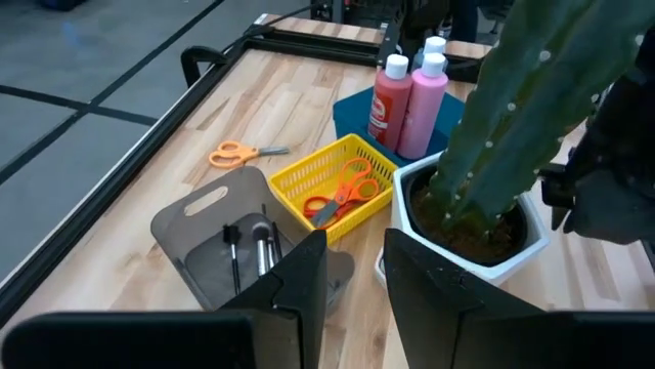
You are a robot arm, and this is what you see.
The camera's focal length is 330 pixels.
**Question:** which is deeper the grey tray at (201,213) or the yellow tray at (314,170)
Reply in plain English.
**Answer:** The yellow tray, by depth.

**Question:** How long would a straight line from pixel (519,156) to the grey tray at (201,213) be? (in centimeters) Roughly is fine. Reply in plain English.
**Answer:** approx 34 centimetres

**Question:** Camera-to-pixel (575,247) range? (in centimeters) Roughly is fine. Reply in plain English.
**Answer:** It's 44 centimetres away.

